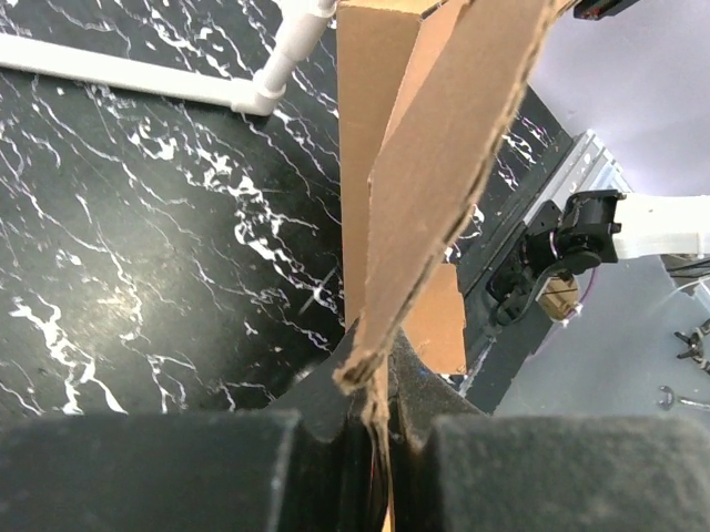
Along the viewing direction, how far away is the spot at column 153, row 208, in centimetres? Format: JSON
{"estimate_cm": 47.3}
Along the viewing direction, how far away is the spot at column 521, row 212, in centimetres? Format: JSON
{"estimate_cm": 69.4}
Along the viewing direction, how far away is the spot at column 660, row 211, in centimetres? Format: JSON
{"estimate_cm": 50.4}
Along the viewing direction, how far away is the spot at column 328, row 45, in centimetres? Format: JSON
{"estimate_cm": 61.0}
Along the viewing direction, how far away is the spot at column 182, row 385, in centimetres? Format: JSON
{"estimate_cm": 44.7}
